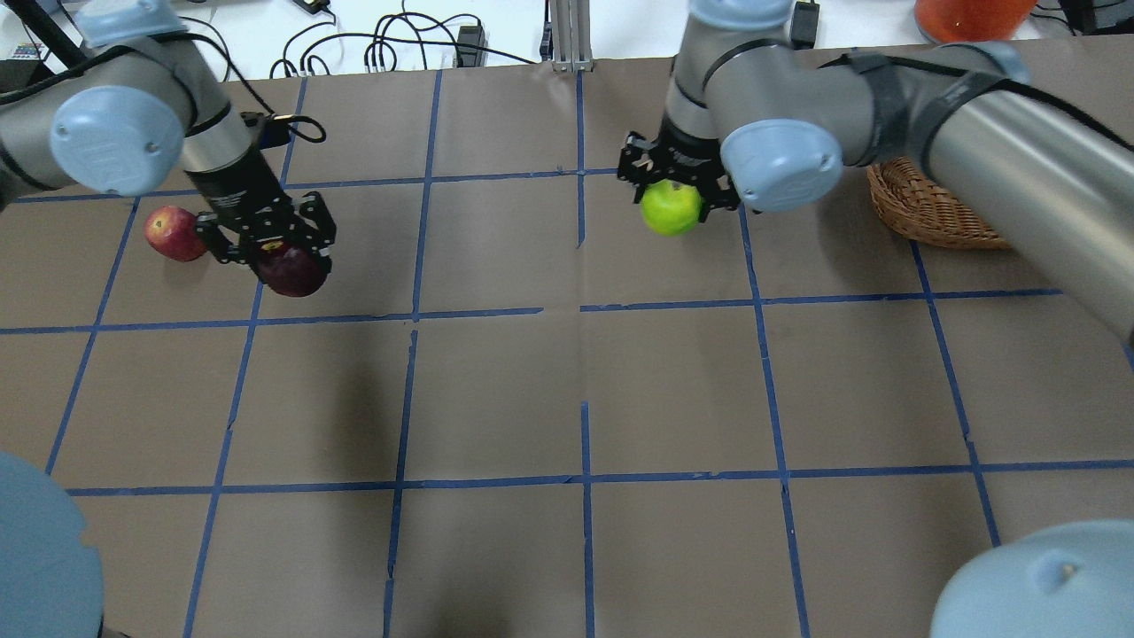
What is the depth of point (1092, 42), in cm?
104.1
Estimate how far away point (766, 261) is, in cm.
90.0
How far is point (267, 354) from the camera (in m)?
0.88
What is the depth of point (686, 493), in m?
0.77
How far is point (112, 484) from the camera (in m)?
0.82
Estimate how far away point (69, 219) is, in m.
1.00
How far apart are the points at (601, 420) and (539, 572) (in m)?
0.20
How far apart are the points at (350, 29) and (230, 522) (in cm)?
96.2
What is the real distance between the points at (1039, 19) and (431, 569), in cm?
141.1
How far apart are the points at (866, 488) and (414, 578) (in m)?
0.56
